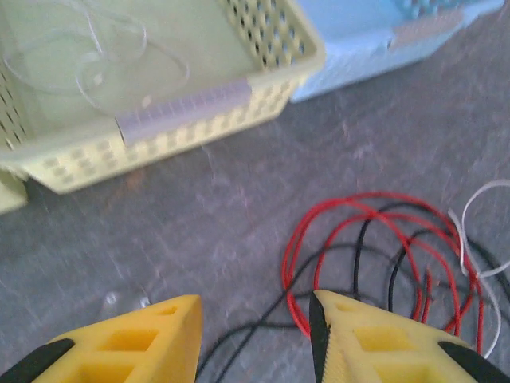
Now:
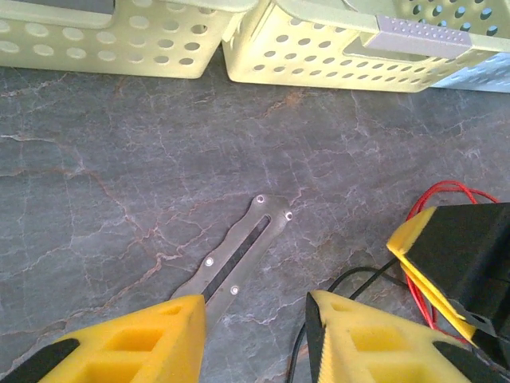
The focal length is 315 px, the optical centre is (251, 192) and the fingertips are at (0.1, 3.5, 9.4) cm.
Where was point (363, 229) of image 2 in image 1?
[238, 284]
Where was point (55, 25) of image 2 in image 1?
out of view
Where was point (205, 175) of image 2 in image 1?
[53, 294]
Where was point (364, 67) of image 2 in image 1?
[178, 135]
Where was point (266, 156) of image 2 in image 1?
[114, 250]
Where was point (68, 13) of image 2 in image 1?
out of view
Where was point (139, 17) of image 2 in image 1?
out of view
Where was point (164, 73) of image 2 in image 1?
out of view
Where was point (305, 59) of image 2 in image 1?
[102, 158]
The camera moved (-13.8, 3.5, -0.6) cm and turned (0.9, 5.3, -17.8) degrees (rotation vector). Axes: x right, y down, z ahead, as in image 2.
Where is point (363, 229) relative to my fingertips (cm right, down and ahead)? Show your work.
Same point in image 1: (238, 284)
Lens distortion: small
Without the rotation = (238, 284) rotated by (-0.9, -5.3, 17.8) degrees = (180, 277)
Shift in x = 180 - 363 = -183 px
Pixels from centre = 180 - 251 = -71 px
Depth = (focal length · move right - pixels from centre · move ahead) / shift = (315 · (-13.8) - (-71) · (-0.6)) / (-183) = (-4347 - 42.6) / (-183) = -4389.6 / (-183) = 24.0 cm
Right of the camera = (x - centre x) · depth / focal length = (363 - 251) · 24.0 / 315 = 8.5 cm
Down from the camera = (y - centre y) · depth / focal length = (229 - 192) · 24.0 / 315 = 2.8 cm
From the fingertips = (right, down, depth) - fingertips = (8.5, 2.8, 24.0) - (0.1, 3.5, 9.4) = (8.4, -0.7, 14.6) cm
Between the fingers? no
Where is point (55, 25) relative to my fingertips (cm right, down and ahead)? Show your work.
Same point in image 1: out of view, so can't triangulate
Depth by eye ≈ 13.7 cm
Right of the camera ≈ -8.6 cm
Down from the camera ≈ -7.4 cm
From the fingertips = (right, down, depth) - fingertips = (-8.6, -7.4, 13.7) - (0.1, 3.5, 9.4) = (-8.7, -10.9, 4.3) cm
Between the fingers? no
